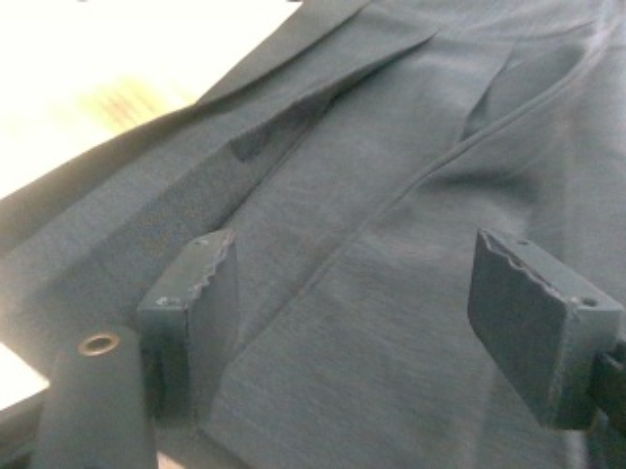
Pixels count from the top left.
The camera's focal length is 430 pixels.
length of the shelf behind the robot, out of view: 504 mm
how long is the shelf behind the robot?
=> the shelf behind the robot is 504 mm long.
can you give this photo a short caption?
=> gripper jaws over creased dark fabric
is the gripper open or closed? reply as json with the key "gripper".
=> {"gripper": "open"}
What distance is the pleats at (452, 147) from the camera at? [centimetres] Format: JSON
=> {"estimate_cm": 25.5}
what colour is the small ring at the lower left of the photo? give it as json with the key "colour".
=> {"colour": "gold"}
